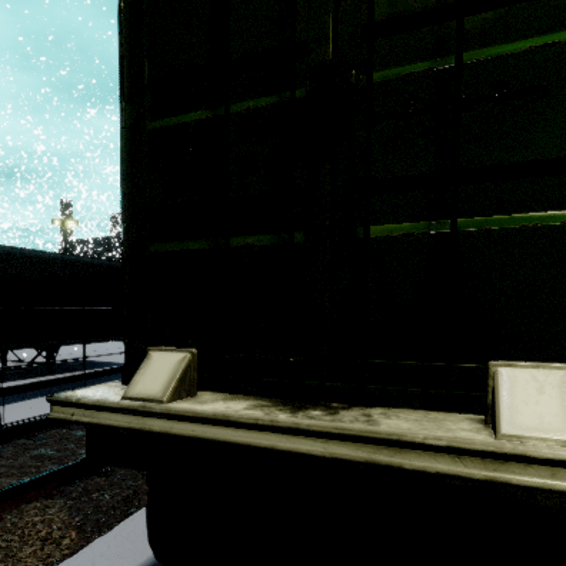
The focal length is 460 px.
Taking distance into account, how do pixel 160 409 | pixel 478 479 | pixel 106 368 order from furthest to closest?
pixel 106 368, pixel 160 409, pixel 478 479

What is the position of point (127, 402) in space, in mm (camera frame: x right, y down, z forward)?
(-781, 610, 2166)

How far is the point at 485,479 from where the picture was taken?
1.59 meters

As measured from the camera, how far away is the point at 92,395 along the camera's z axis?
2338mm

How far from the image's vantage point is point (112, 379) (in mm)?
15443

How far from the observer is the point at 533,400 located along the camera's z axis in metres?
1.73

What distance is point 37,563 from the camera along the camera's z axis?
3.16m

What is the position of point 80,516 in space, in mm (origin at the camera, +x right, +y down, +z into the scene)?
(-1924, 2236, 3918)

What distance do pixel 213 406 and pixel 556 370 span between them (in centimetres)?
142

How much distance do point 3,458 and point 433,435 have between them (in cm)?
588

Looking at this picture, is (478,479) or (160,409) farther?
(160,409)

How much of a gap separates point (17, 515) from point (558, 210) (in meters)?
4.66

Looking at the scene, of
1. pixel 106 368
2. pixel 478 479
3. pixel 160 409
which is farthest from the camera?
pixel 106 368

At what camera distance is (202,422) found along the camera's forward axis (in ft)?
6.55

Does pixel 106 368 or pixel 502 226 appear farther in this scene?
pixel 106 368

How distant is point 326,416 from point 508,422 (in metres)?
0.68

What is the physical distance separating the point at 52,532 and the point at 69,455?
2.19 meters

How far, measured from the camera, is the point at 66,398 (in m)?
2.28

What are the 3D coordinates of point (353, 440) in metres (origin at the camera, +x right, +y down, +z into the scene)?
(0.27, 0.63, 1.76)

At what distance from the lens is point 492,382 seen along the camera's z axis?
1.89 meters

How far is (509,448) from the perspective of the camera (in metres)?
1.58

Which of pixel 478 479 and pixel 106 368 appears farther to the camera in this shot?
pixel 106 368

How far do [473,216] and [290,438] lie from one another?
1262mm
